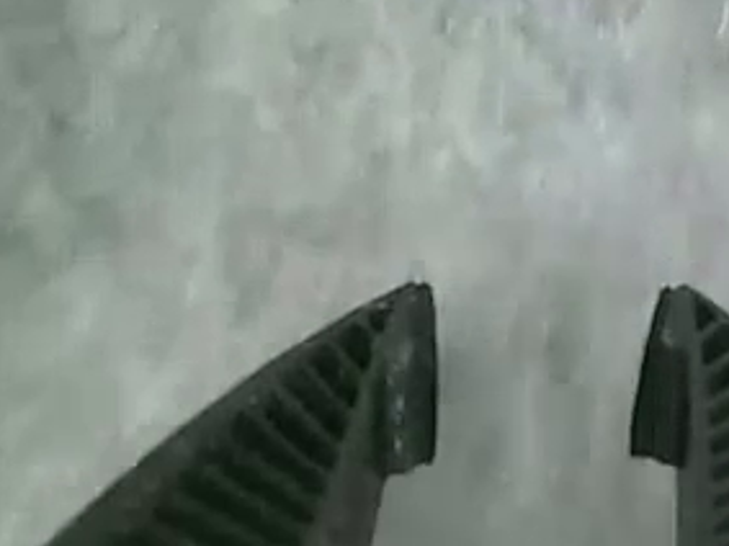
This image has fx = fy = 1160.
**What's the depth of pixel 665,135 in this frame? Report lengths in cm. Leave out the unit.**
17

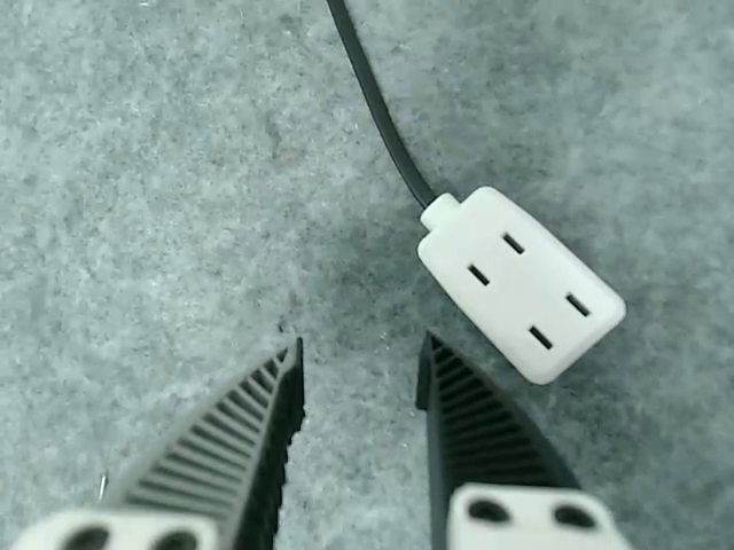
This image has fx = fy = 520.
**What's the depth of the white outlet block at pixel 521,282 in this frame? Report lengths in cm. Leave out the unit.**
13

